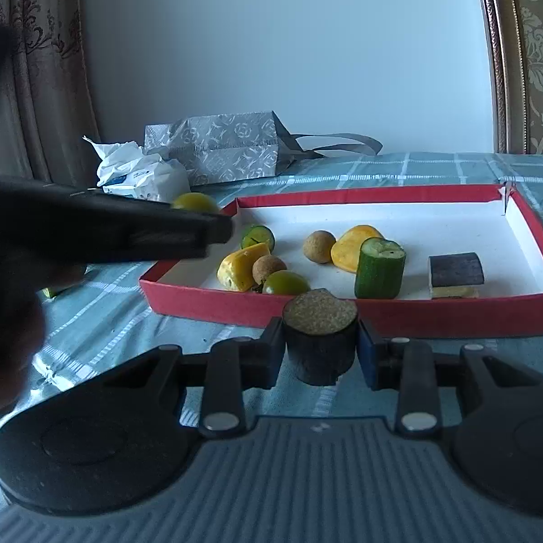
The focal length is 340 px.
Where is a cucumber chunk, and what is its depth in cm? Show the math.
Pixel: (380, 266)
Opposite edges: (357, 265), (403, 272)
Size in the image = √((403 − 357)² + (272 − 265)²) = 47 px
Real size ≈ 3.3 cm
Distance from the camera = focal length × real size ÷ size in the image = 340 × 3.3 ÷ 47 = 23.9 cm
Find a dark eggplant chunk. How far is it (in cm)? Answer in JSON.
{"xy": [321, 339], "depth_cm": 12.1}
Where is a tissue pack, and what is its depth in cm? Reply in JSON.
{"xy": [144, 176], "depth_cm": 48.6}
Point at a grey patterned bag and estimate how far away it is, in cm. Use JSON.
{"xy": [223, 149], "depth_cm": 58.3}
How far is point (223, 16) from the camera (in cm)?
74.1
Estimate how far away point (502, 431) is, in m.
0.05
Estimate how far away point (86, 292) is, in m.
0.31
